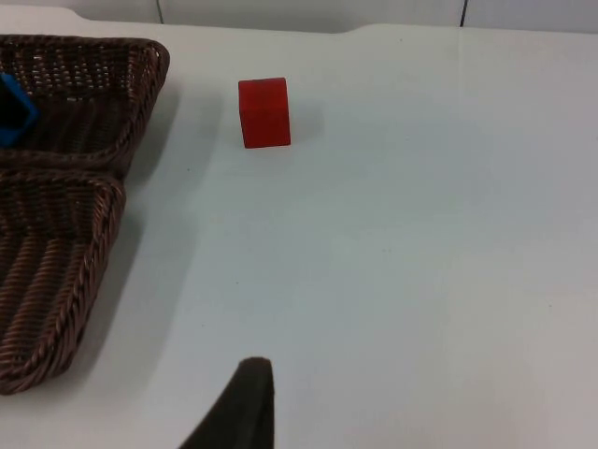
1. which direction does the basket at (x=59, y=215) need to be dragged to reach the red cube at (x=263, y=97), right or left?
right
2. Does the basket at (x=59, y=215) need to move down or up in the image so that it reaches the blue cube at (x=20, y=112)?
up
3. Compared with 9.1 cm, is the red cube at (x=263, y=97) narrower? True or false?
true
